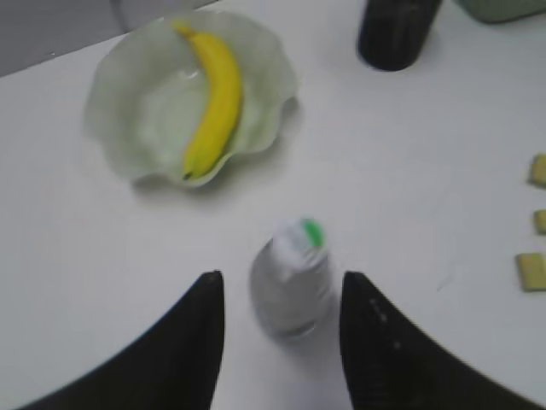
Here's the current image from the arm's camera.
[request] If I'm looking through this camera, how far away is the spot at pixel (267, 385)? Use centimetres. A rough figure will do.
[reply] Looks like 35 centimetres.
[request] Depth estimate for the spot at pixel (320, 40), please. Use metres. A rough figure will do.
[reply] About 0.52 metres from the camera.
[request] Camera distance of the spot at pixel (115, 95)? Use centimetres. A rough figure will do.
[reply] It's roughly 45 centimetres from the lens.
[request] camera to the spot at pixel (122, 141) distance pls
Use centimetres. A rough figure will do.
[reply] The camera is 43 centimetres from the spot at pixel (122, 141).
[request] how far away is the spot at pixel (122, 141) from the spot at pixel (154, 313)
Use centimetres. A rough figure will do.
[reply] My estimate is 18 centimetres.
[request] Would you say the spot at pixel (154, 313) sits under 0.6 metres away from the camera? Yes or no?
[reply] yes
